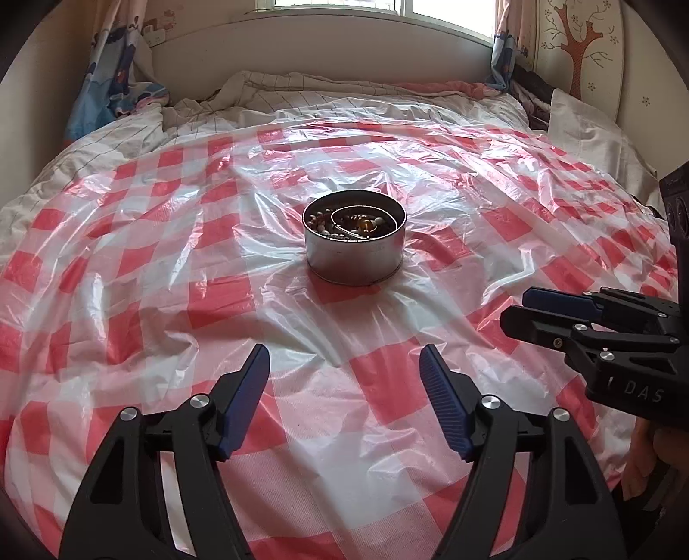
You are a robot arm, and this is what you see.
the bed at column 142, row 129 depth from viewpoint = 47.8 cm
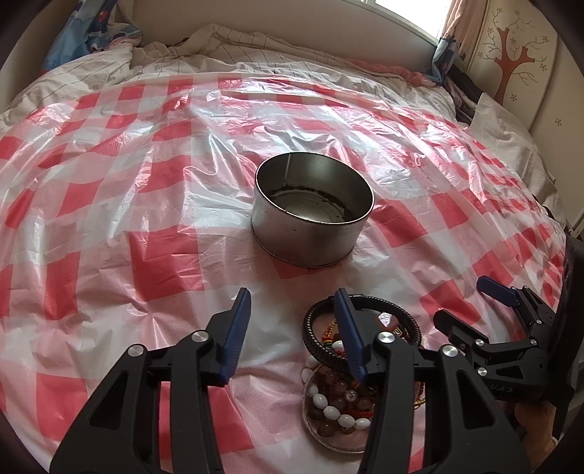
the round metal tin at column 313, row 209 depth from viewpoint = 21.6 cm
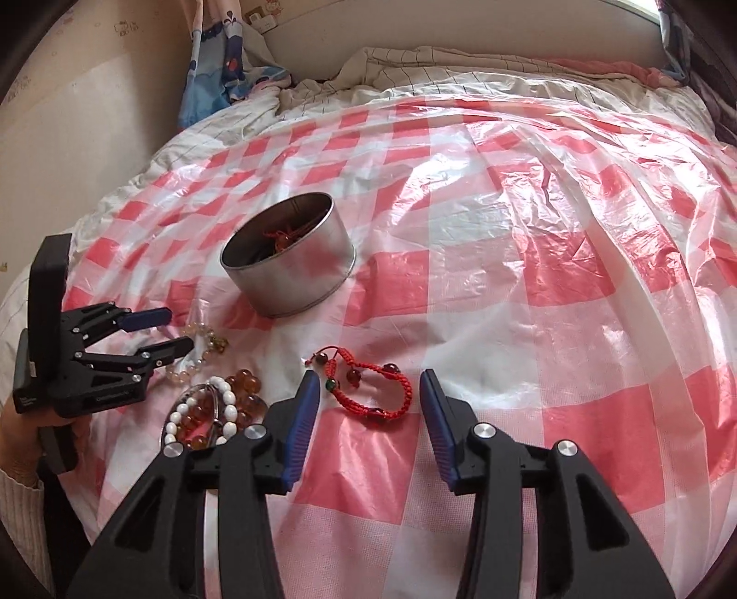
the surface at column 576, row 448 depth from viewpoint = 6.0 cm
